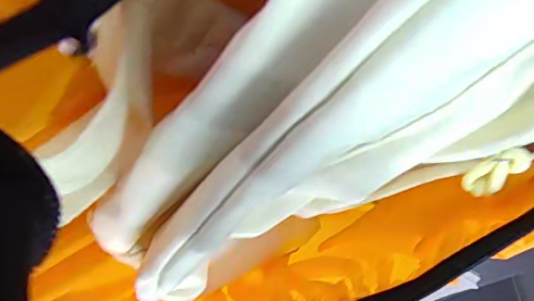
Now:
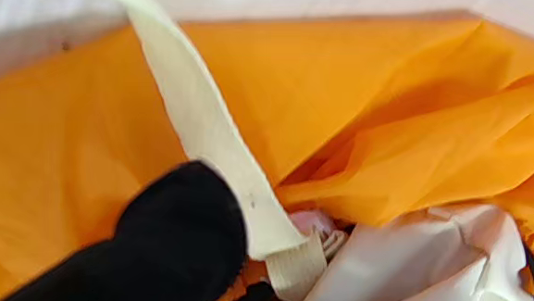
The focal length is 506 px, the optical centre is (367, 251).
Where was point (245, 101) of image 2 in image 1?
out of view
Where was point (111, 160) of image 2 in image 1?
out of view
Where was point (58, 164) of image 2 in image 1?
out of view
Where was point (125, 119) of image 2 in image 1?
out of view
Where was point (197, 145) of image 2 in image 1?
out of view
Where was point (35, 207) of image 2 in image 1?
out of view
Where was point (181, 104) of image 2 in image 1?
out of view
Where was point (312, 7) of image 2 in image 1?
out of view
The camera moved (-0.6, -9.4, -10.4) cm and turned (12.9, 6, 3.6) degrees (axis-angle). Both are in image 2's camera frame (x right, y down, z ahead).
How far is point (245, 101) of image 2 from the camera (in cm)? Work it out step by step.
Match in image 1: out of view, so can't triangulate
Estimated depth ≈ 14.5 cm
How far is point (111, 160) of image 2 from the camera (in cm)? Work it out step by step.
Match in image 1: out of view, so can't triangulate
Estimated depth ≈ 13.7 cm
